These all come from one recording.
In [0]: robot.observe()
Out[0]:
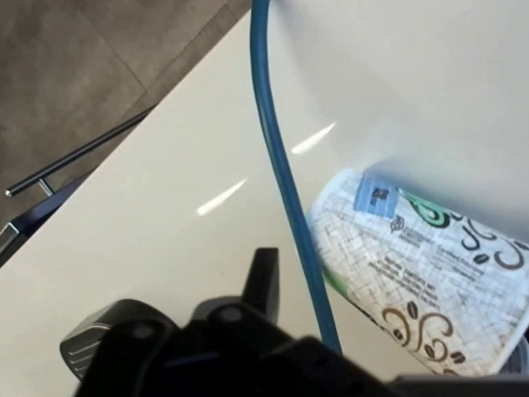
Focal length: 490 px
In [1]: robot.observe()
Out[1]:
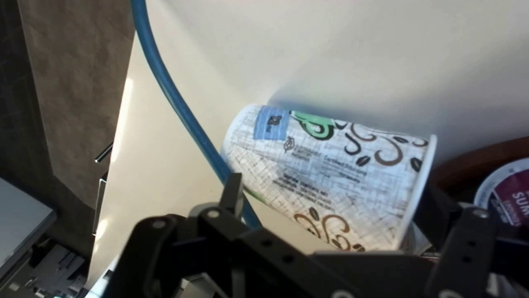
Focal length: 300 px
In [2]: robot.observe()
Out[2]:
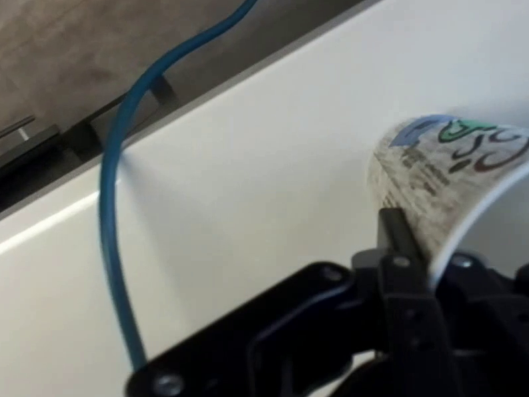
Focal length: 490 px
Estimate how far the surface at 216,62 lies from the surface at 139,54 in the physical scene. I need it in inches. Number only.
8.0
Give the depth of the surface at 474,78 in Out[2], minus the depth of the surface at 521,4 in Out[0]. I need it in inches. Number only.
1.2
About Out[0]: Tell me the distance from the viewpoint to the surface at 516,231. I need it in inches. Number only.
10.0
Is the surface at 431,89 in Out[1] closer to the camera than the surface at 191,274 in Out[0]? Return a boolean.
True
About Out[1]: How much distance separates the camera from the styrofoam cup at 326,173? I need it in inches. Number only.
6.3
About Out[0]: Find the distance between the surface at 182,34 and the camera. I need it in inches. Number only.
59.3
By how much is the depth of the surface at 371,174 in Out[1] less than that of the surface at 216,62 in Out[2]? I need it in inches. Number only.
38.0
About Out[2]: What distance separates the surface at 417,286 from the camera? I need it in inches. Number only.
4.4
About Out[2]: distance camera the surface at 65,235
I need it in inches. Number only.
12.5
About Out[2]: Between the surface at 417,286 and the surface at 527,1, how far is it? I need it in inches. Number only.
6.8
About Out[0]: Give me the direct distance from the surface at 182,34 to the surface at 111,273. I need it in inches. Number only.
44.6
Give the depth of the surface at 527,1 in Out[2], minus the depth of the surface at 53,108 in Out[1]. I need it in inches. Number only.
-92.5
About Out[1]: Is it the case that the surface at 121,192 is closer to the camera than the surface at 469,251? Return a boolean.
False
